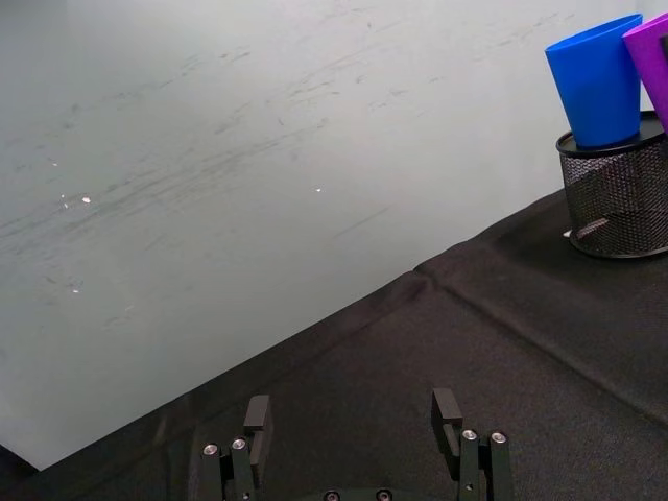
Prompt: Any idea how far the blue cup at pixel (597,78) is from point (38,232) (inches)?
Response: around 26.6 inches

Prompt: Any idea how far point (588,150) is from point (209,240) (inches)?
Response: around 20.9 inches

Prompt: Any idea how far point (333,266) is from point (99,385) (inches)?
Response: around 17.1 inches

